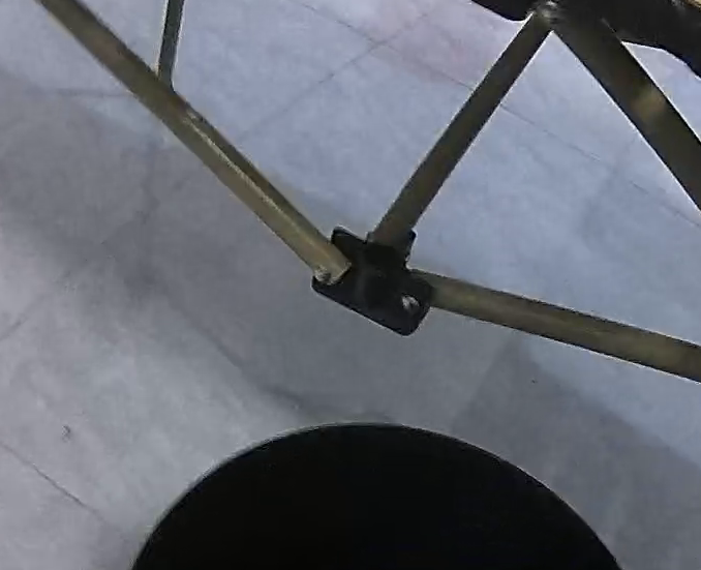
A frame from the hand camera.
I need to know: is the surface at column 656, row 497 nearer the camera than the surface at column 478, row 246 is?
Yes
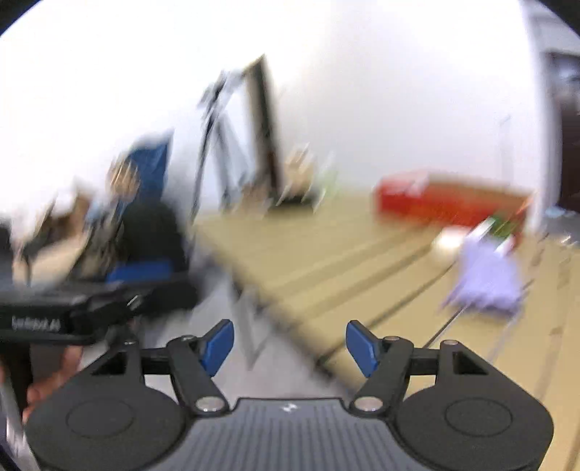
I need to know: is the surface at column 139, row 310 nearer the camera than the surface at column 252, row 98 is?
Yes
